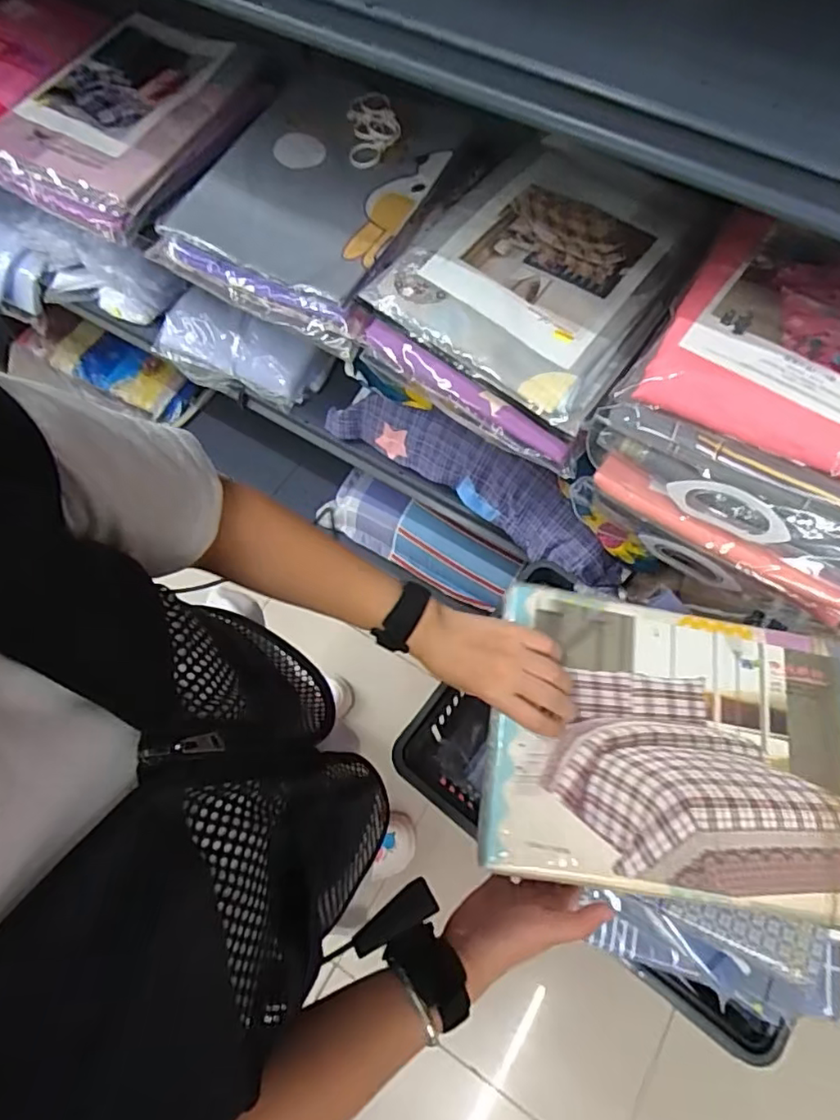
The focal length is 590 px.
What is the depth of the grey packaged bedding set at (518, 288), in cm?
70.6
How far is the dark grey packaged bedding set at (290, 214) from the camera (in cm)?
80.0
